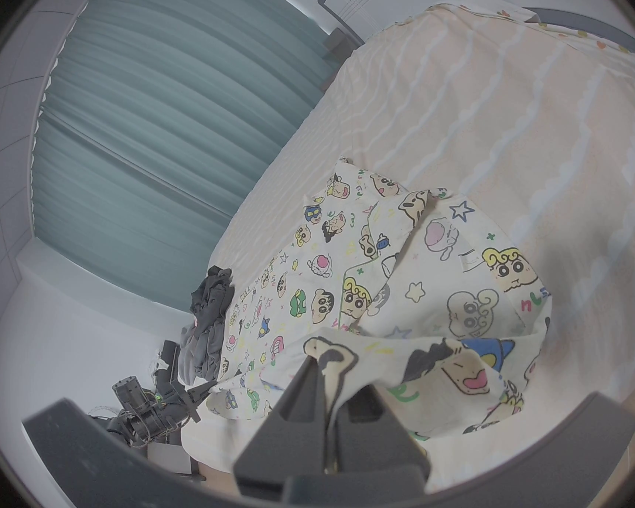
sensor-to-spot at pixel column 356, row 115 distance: 42.7 cm
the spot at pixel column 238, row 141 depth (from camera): 130.3 cm
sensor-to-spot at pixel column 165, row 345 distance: 182.1 cm
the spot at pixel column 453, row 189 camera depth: 18.1 cm
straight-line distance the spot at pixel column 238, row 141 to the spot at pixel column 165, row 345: 238.8 cm
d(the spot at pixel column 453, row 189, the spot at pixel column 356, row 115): 38.3 cm
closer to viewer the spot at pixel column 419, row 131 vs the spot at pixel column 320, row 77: the spot at pixel column 419, row 131
